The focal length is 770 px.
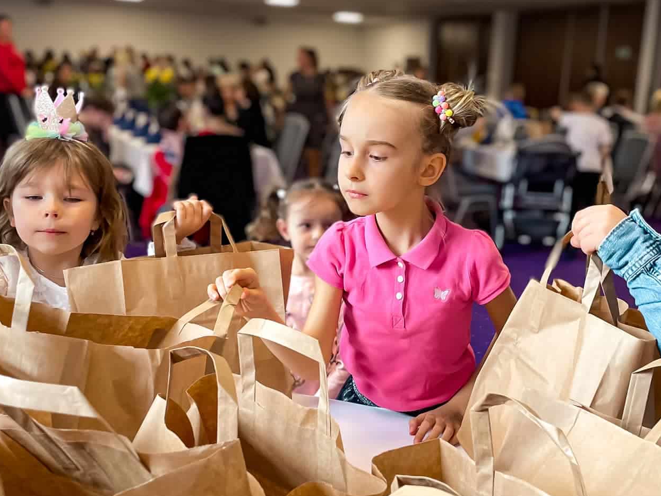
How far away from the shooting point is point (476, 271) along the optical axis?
4.03 feet

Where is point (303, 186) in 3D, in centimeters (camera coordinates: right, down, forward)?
(-7, -17, 214)

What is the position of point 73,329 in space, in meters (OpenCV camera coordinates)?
(-0.33, 0.10, 1.00)

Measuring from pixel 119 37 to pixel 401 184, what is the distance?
720 inches

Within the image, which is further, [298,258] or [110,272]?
[298,258]

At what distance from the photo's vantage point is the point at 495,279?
1.23 m

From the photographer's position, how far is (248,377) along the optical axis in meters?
0.81

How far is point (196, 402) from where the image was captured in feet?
2.84

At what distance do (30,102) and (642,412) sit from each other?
22.7ft

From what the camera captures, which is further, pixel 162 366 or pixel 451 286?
pixel 451 286

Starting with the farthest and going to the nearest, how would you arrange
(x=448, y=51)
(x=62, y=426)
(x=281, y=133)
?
(x=448, y=51) → (x=281, y=133) → (x=62, y=426)

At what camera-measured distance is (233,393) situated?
29.7 inches

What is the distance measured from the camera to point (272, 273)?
1.16m

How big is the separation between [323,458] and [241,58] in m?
19.2

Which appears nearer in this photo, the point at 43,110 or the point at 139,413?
the point at 139,413

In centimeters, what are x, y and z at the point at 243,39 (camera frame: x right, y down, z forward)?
(-211, -512, 1913)

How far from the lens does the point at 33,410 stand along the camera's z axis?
30.3 inches

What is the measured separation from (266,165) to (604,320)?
375 centimetres

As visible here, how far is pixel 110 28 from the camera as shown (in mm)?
18043

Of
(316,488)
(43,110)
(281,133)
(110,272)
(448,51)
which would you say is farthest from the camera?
(448,51)

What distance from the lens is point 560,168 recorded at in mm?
5270

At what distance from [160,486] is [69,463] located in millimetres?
116

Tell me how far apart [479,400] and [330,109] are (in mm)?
7041
